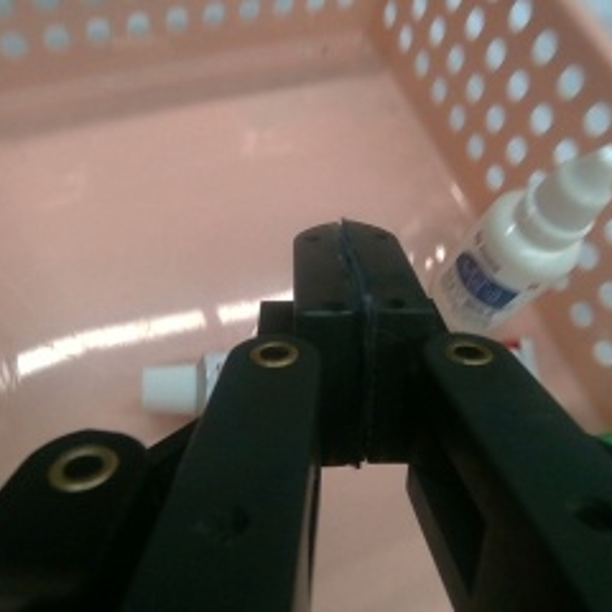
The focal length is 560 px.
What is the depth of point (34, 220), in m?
0.193
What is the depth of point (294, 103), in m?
0.234
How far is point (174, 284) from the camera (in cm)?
19.3
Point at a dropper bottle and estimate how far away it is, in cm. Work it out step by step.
Location: (521, 251)
Endpoints: (495, 202), (574, 262)
Apparent size = sqrt((574 - 495)^2 + (262 - 202)^2) = 99 px
True size: about 2.9 cm
Depth = focal length * true size / apparent size = 560 * 2.9 / 99 = 16.4 cm
